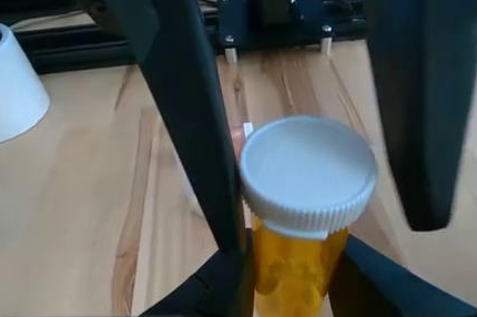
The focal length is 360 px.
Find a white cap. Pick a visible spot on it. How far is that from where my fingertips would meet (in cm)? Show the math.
Where the fingertips would meet: at (293, 242), depth ≈ 10.9 cm
White cap: at (308, 162), depth ≈ 7.3 cm
Forward = object depth − fingertip depth = 7.3 − 10.9 = -3.6 cm
Right of the fingertips ≈ 0.0 cm
Down from the fingertips ≈ -2.2 cm
Distance = √(forward² + right² + down²) = √((-3.6)² + 0.0² + (-2.2)²) = 4.2 cm
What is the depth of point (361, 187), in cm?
6.9
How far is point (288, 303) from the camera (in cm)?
9.5
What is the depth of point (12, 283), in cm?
23.7
